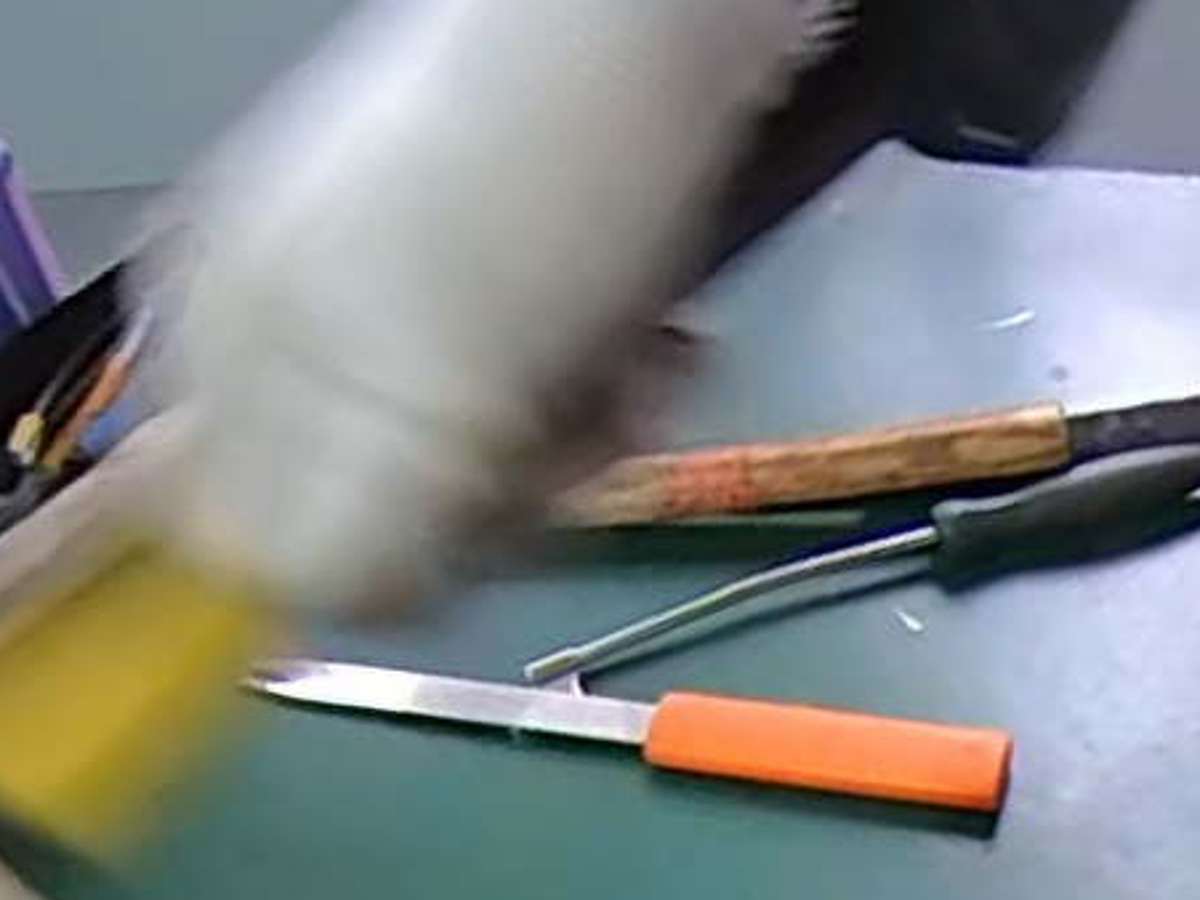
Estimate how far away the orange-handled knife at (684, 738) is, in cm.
59.7
